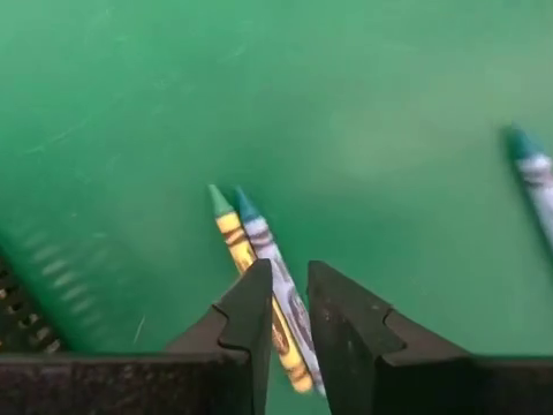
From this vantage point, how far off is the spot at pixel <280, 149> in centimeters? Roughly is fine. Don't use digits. fifteen centimetres
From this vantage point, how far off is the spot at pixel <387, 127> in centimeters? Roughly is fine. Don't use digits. fourteen centimetres
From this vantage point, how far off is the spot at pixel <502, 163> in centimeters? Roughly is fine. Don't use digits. fifteen centimetres
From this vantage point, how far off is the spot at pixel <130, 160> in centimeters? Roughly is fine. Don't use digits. fifteen centimetres
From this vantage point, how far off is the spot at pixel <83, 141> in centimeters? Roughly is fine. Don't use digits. fourteen centimetres
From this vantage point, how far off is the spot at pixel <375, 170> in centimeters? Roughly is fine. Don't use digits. fifteen centimetres
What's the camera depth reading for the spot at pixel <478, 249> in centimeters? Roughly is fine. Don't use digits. fifteen centimetres
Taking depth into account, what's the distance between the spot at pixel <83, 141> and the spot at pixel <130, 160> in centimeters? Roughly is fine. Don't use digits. two centimetres
